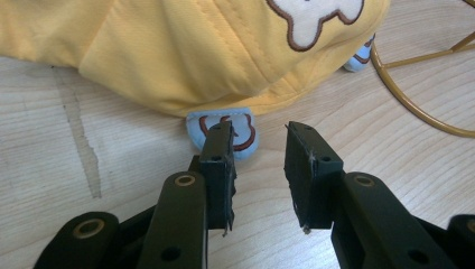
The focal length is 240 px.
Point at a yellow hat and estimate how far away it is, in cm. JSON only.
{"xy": [191, 55], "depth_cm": 10.6}
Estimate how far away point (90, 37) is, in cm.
10.8
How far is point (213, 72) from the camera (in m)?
0.109
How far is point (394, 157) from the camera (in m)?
0.175
